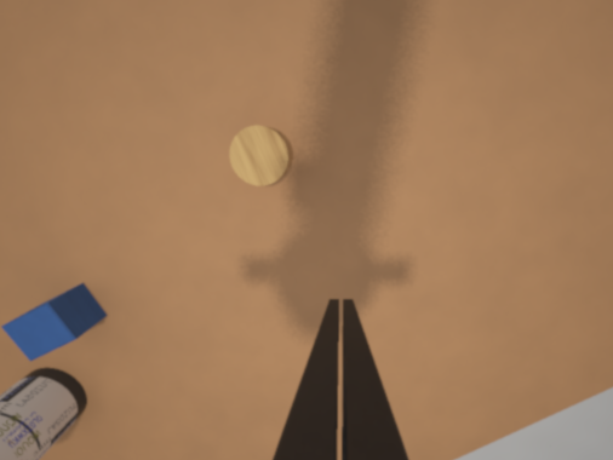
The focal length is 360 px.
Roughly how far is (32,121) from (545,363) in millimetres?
525

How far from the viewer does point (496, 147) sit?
29.5 cm

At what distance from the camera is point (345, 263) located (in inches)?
13.02

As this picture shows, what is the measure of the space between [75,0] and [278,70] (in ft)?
0.53

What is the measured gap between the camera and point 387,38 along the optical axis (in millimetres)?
283

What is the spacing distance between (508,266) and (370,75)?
0.21 metres

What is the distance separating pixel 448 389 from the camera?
13.97 inches

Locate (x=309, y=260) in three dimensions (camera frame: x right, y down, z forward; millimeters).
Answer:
(5, 30, 333)

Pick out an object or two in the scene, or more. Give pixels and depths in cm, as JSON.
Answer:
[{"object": "block", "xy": [55, 322], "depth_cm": 31.6}, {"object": "cylinder", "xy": [261, 155], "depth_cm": 27.9}, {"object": "bottle", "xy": [5, 444], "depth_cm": 30.5}]

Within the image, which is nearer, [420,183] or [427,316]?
[420,183]

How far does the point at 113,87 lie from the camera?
12.23 inches

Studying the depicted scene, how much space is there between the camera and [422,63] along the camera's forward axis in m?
0.28

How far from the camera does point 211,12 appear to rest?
29.0cm

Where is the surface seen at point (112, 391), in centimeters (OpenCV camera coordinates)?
(-20.5, 17.3, 38.7)

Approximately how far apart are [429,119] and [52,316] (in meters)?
0.36

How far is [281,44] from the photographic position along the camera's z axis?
291 mm
